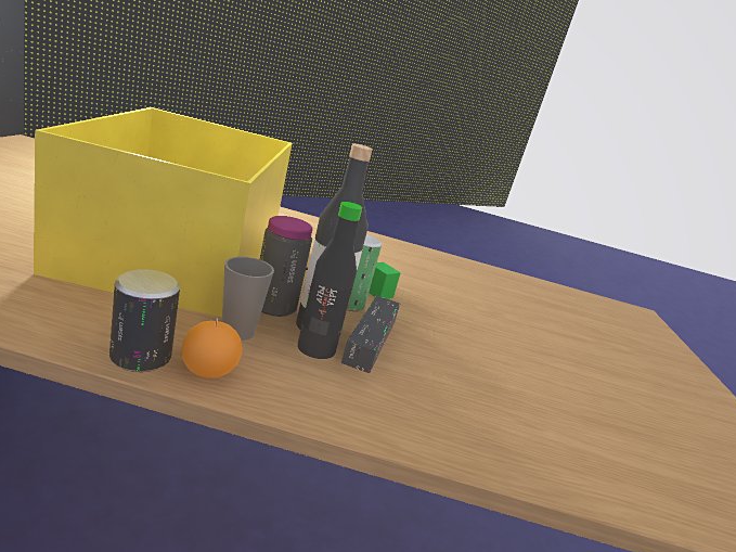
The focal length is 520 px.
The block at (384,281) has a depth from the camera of 100.8 cm.
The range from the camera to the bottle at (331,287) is 73.1 cm.
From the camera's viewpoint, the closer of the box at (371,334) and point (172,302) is point (172,302).
